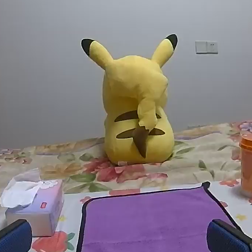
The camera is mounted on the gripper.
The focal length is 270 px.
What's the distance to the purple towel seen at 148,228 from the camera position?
around 475 mm
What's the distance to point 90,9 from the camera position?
around 1717 mm
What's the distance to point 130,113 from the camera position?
around 866 mm
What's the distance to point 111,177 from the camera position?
around 778 mm
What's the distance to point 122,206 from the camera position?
around 561 mm
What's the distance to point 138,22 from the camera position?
around 1764 mm
